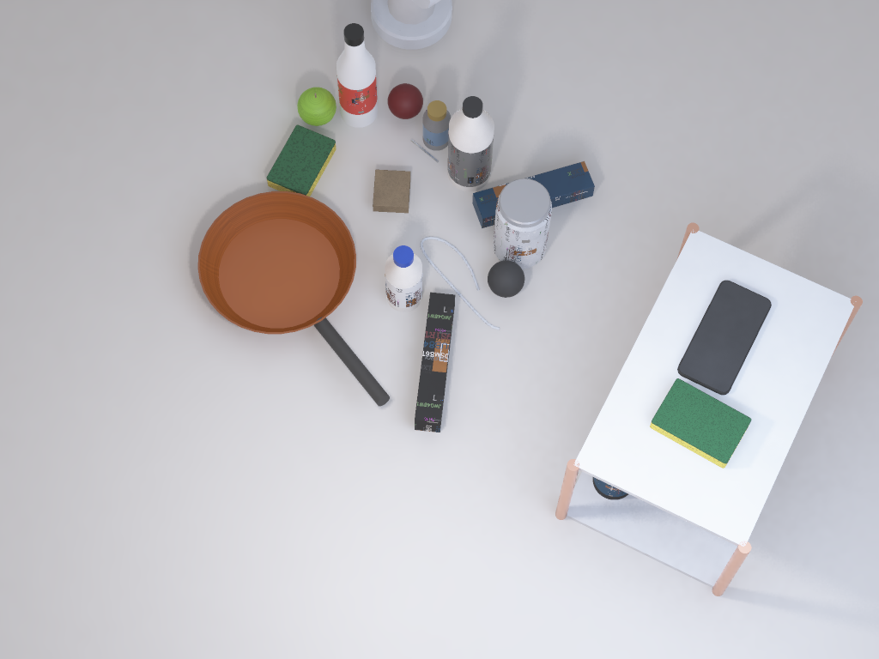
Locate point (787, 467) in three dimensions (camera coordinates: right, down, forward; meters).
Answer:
(0.512, 0.203, 2.535)

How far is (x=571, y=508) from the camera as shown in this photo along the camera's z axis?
2.50 m

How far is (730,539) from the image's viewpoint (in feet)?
7.41

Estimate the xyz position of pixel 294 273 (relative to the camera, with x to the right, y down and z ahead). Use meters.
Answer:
(-0.223, -0.086, 2.647)

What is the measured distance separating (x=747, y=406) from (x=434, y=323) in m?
0.50

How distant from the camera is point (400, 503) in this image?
8.226ft

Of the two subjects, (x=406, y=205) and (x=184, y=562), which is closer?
(x=184, y=562)

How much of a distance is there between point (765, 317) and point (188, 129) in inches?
38.39

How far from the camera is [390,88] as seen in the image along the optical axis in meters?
2.78

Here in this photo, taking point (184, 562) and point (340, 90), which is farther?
point (340, 90)

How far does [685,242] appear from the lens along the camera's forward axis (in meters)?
2.47

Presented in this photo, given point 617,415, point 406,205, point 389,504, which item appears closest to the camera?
point 617,415

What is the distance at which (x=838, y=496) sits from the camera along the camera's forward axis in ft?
8.26

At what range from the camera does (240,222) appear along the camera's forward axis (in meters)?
2.67

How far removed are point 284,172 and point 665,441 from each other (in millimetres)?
772

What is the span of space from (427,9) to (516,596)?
0.96m

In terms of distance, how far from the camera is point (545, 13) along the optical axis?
111.87 inches
